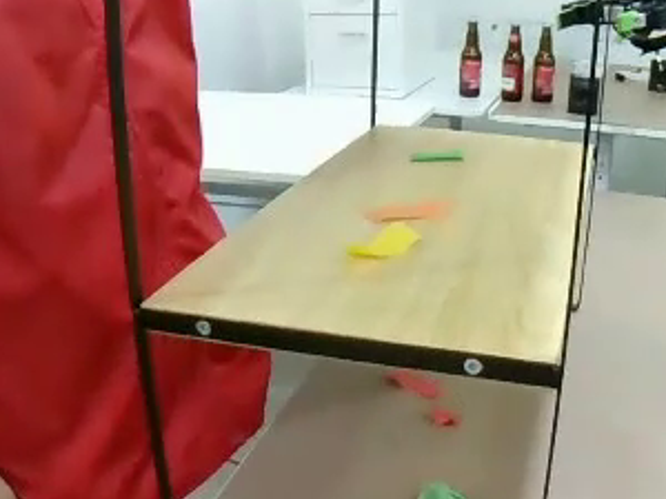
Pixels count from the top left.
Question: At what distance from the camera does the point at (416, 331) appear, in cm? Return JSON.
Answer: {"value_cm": 35.6}

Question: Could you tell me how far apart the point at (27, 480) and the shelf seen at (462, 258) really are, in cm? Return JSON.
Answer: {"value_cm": 38.8}

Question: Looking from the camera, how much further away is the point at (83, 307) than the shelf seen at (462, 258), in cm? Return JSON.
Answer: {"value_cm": 14.7}

